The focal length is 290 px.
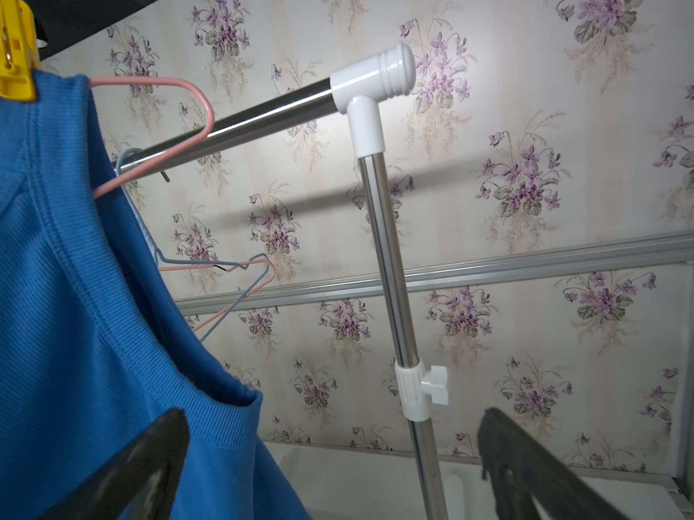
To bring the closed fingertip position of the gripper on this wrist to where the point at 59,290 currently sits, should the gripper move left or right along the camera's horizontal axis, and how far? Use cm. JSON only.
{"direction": "left", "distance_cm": 14.2}

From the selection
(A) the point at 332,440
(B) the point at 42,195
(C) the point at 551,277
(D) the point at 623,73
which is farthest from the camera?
(A) the point at 332,440

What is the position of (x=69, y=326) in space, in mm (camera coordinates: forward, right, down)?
(146, -148, 33)

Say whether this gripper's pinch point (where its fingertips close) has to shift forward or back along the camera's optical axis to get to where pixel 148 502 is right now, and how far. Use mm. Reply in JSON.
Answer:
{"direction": "back", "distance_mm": 17}

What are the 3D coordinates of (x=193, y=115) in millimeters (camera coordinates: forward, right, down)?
(574, -313, -274)

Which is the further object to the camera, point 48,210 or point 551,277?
point 551,277

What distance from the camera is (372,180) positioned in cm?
21.8

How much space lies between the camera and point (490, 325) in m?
0.56

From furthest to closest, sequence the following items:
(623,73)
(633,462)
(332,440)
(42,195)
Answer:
(332,440) → (633,462) → (623,73) → (42,195)

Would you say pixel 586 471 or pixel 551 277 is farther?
pixel 586 471

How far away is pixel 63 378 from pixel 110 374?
0.067 feet

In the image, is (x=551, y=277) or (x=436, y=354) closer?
(x=551, y=277)

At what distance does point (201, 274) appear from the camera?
689 mm

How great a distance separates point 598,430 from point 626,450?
0.05m

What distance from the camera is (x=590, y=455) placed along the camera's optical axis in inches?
22.75

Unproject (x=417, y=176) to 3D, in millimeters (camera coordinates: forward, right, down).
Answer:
(509, 120, -134)

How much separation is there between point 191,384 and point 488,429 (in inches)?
5.46

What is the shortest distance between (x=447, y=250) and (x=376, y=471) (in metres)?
0.46

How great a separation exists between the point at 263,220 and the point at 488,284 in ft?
1.47

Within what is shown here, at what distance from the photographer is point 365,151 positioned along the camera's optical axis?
0.691 ft

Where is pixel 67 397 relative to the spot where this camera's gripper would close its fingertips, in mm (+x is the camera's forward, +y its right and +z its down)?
(54, -147, 19)

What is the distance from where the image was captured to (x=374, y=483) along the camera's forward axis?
604 mm

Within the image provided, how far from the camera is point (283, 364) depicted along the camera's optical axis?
70.9 cm

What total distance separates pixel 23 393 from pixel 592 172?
0.62 meters

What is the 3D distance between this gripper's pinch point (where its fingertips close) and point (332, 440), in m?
0.74

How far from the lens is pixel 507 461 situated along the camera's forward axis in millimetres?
86

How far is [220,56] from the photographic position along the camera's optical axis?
0.53m
